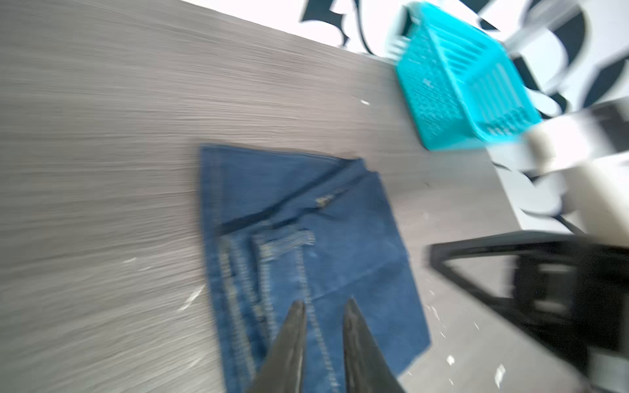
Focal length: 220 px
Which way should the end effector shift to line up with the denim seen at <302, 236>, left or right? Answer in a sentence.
The answer is left.
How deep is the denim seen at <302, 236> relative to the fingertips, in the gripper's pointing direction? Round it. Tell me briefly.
13 cm in the pointing direction.
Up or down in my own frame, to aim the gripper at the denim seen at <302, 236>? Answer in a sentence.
Move down.
